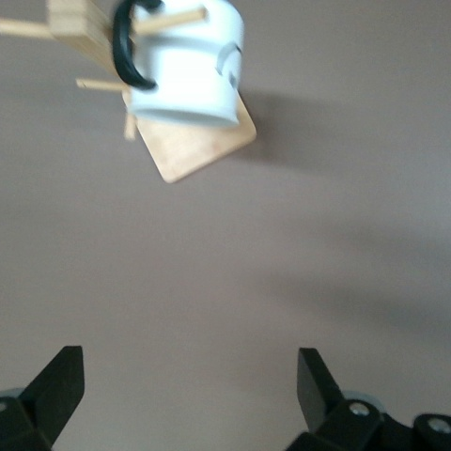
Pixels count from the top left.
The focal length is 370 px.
Input: Estimate the left/right move needed to align the gripper with the shiny black loop handle at (128, 72). [metres]
Output: 0.049 metres to the left
Input: How far back from the lens is the shiny black loop handle at (128, 72) in metres?
Output: 0.252 metres
Input: What's the vertical misalignment between the gripper heading and the shiny black loop handle at (128, 72), seen in the wrist cam in metres?
Output: 0.163 metres up
